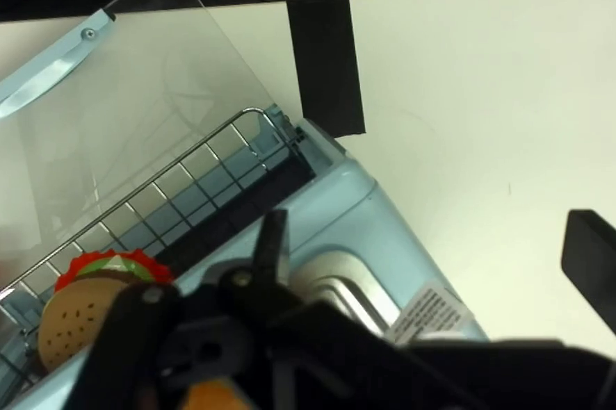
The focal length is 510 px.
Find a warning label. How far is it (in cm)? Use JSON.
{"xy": [435, 311], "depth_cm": 19.1}
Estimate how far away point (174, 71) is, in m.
0.393
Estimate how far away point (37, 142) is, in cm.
38.8
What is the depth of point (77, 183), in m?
0.401
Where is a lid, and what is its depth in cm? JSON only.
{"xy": [129, 89], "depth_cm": 39.0}
